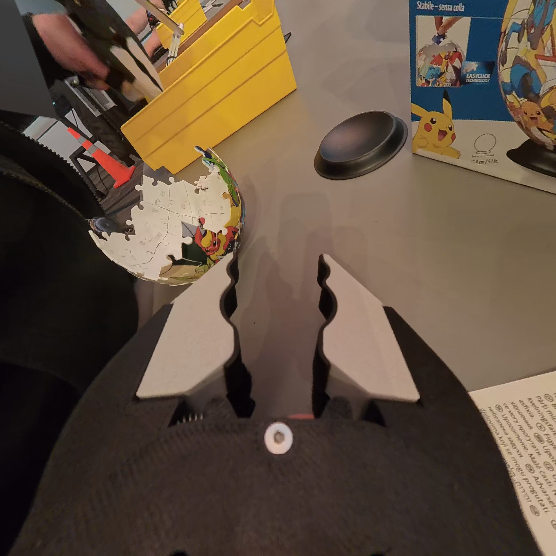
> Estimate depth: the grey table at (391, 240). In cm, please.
17 centimeters
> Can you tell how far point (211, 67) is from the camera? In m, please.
0.33 meters
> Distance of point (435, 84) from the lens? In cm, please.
15 centimeters
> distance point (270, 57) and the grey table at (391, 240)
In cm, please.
35 centimeters
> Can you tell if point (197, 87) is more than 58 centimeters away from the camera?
no
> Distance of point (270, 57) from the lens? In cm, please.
34 centimeters
